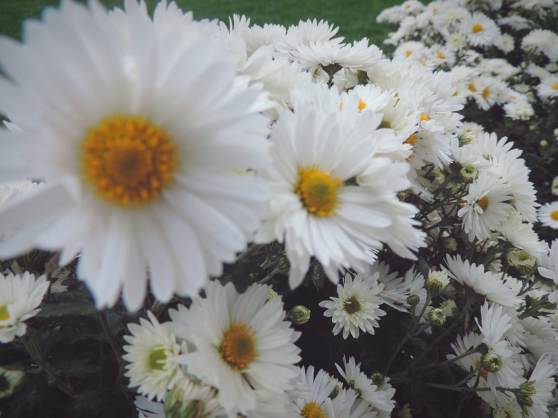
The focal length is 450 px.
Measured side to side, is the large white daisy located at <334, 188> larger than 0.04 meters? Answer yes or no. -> Yes.
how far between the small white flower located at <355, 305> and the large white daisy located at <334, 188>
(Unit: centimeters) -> Around 8.9 centimeters.
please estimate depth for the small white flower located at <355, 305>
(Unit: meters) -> It's roughly 0.196 meters from the lens.
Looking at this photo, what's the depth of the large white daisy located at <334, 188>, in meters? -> It's about 0.124 meters away.
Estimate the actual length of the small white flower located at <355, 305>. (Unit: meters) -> Somewhere around 0.033 meters.
